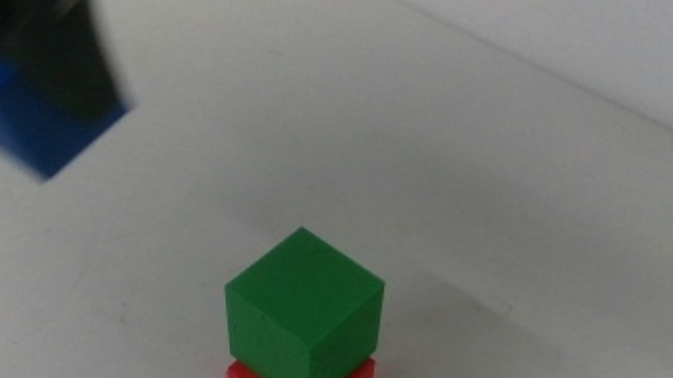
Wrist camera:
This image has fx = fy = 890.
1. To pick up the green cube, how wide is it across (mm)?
My estimate is 68 mm.
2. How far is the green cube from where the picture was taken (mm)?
Around 370 mm.
